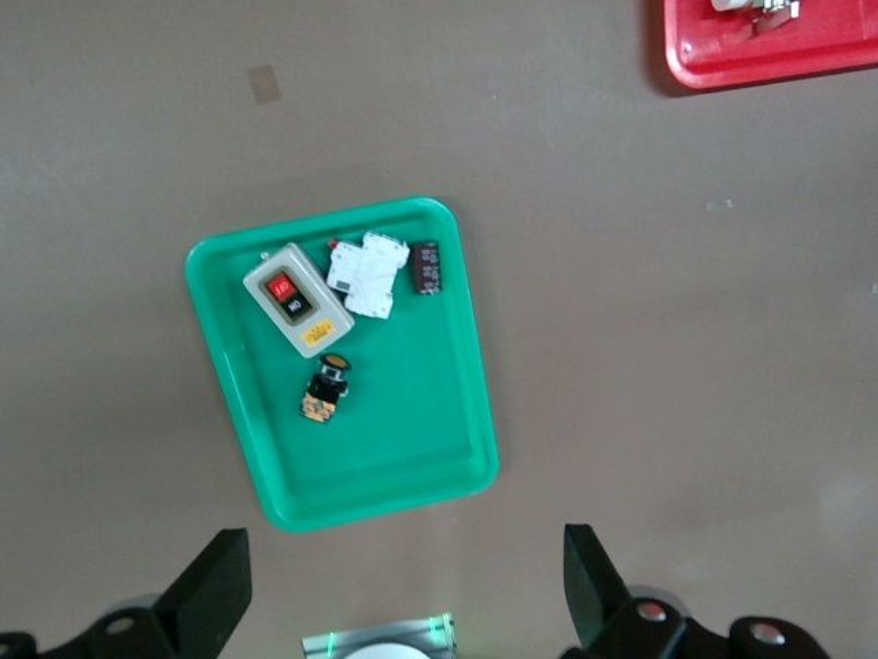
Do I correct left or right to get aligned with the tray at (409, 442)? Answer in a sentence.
To grasp the tray at (409, 442), the jaws have to slide left.
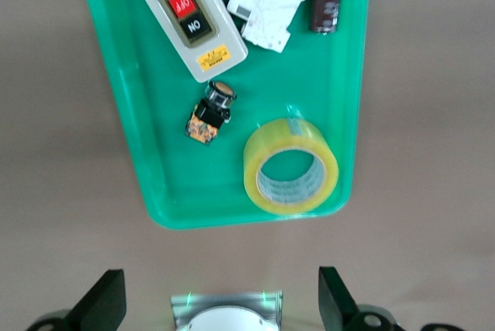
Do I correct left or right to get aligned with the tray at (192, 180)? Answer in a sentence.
To grasp the tray, the jaws have to slide left.
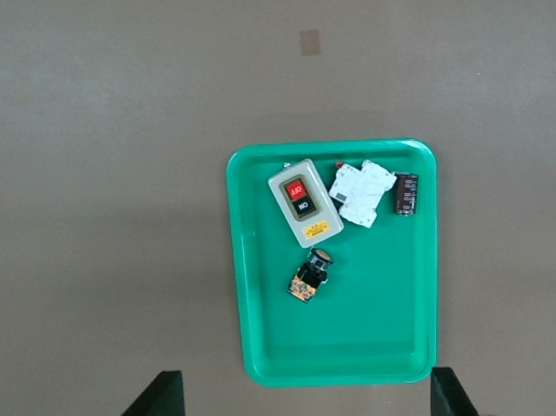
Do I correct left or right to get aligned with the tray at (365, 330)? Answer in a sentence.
To grasp the tray at (365, 330), the jaws have to slide right.
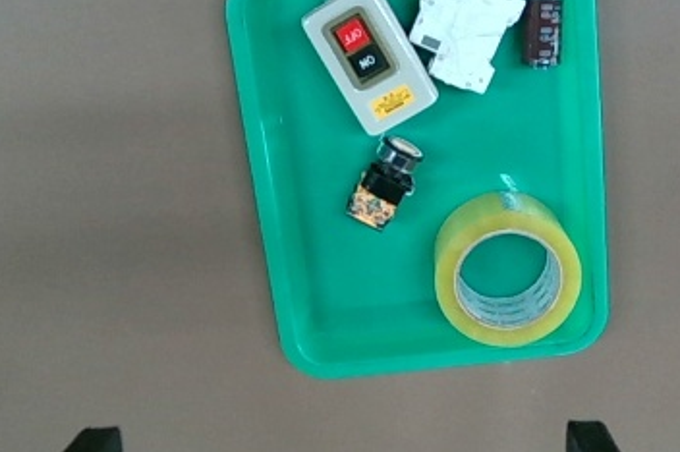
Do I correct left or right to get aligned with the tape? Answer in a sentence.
To grasp the tape, the jaws have to slide right.
